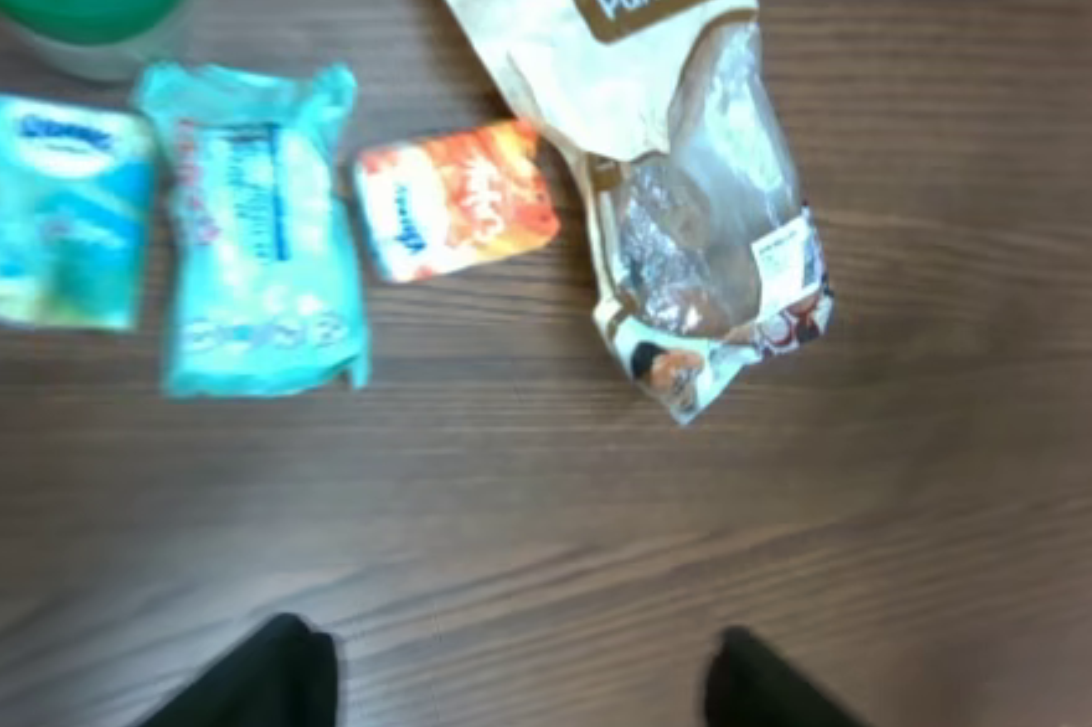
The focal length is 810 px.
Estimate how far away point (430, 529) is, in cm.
35.6
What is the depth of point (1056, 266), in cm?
46.3
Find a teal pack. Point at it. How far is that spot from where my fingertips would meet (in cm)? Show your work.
Where the fingertips would meet: pixel (506, 661), depth ~ 9.5 cm
Teal pack: pixel (271, 326), depth ~ 29.9 cm
Ahead = object depth - fingertip depth = 29.9 - 9.5 = 20.4 cm
Right of the fingertips ~ -8.9 cm
Down from the fingertips ~ -5.2 cm
Total distance = sqrt(ahead**2 + right**2 + down**2) = sqrt(20.4**2 + (-8.9)**2 + (-5.2)**2) = 22.9 cm
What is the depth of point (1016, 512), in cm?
48.4
